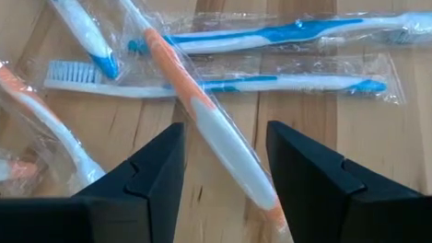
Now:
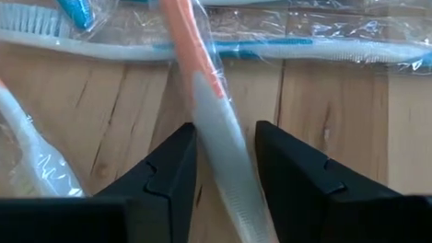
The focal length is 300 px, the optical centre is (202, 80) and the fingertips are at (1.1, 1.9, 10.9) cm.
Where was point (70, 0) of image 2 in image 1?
[102, 57]
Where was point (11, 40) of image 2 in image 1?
[61, 87]
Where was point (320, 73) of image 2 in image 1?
[286, 100]
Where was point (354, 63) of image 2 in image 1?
[309, 92]
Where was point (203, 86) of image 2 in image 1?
[200, 105]
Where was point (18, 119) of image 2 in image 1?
[71, 143]
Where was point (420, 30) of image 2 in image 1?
[358, 64]
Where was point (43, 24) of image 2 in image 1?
[84, 75]
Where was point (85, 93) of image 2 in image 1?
[114, 123]
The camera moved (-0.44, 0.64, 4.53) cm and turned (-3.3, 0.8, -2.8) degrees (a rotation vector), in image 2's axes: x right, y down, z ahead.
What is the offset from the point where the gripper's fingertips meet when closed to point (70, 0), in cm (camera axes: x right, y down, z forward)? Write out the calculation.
Match in image 1: (102, 57)
Lens distortion: small
With the camera's turn undone = (102, 57) rotated by (3.3, -0.8, 2.8) degrees = (98, 34)
Parallax in y = 34 - 0 = 34 px
Pixels from centre = 34 - 80 = -46 px
Depth = (focal length * move down - pixels from centre * move ahead) / parallax = (300 * 0.64 - (-46) * 4.53) / 34 = (192 - (-208.38)) / 34 = 400.38 / 34 = 11.8 cm
Right of the camera = (x - centre x) * depth / focal length = (70 - 202) * 11.8 / 300 = -5.2 cm
Down from the camera = (y - centre y) * depth / focal length = (0 - 80) * 11.8 / 300 = -3.1 cm
From the fingertips = (right, down, depth) - fingertips = (-5.2, -3.1, 11.8) - (1.1, 1.9, 10.9) = (-6.3, -5.0, 0.9) cm
Would the fingertips close on that exact spot? no
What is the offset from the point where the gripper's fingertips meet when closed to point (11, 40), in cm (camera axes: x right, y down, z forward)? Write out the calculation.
Match in image 1: (61, 87)
Lens distortion: small
With the camera's turn undone = (61, 87) rotated by (3.3, -0.8, 2.8) degrees = (56, 63)
Parallax in x = 56 - 11 = 45 px
Pixels from centre = 56 - 202 = -146 px
Depth = (focal length * move right - pixels from centre * move ahead) / parallax = (300 * (-0.44) - (-146) * 4.53) / 45 = (-132 - (-661.38)) / 45 = 529.38 / 45 = 11.8 cm
Right of the camera = (x - centre x) * depth / focal length = (11 - 202) * 11.8 / 300 = -7.5 cm
Down from the camera = (y - centre y) * depth / focal length = (40 - 80) * 11.8 / 300 = -1.6 cm
From the fingertips = (right, down, depth) - fingertips = (-7.5, -1.6, 11.8) - (1.1, 1.9, 10.9) = (-8.6, -3.5, 0.9) cm
Would the fingertips close on that exact spot? no
